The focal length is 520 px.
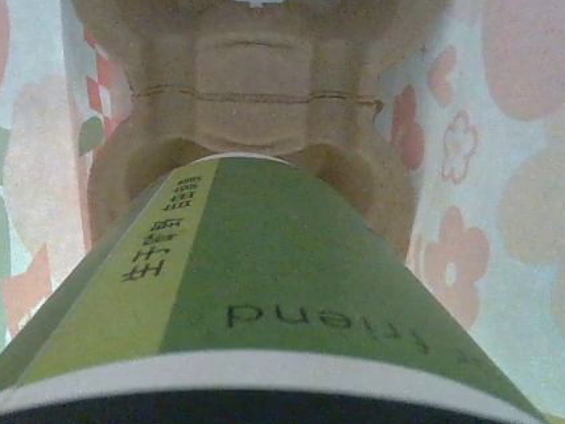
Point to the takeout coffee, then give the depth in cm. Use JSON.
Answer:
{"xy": [262, 271], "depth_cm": 7.1}

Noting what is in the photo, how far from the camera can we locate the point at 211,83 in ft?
0.50

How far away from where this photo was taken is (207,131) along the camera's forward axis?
0.516ft

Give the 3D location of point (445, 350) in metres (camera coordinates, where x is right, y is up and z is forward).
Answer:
(0.019, -0.016, 0.063)

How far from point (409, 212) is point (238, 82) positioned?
71mm

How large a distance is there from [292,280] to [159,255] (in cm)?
2.2

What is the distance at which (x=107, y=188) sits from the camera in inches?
6.32

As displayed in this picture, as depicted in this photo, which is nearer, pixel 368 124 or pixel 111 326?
pixel 111 326

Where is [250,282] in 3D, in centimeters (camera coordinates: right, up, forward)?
(-0.4, -0.9, 6.8)

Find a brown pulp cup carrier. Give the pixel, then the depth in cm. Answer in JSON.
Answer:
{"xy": [255, 60], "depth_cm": 15.1}

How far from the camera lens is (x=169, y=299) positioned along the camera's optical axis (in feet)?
0.21

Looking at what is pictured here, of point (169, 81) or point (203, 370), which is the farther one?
point (169, 81)

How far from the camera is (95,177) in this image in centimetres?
16.0

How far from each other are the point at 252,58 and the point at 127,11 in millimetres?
38

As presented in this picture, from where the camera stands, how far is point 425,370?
0.185ft

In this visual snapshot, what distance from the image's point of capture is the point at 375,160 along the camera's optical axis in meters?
0.17

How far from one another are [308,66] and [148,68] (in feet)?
0.15

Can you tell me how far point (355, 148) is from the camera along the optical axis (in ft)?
0.54
